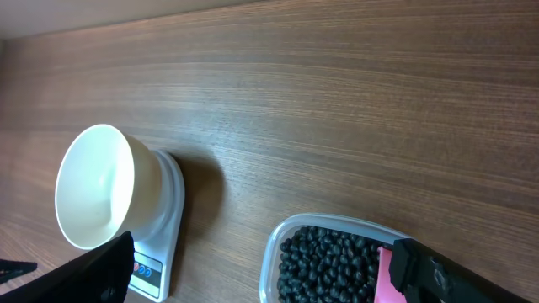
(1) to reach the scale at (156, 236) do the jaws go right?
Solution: No.
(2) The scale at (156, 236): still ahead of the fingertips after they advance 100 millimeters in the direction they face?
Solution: Yes.
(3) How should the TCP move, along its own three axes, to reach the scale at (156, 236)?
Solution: 165 millimeters left, 211 millimeters down, 240 millimeters forward.
